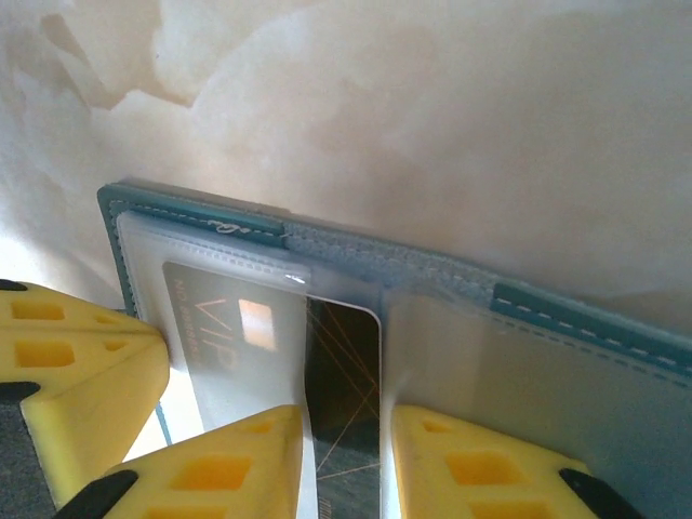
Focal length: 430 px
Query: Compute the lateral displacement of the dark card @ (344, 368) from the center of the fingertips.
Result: 0.1 centimeters to the left.
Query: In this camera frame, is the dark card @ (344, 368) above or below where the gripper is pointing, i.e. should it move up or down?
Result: Up.
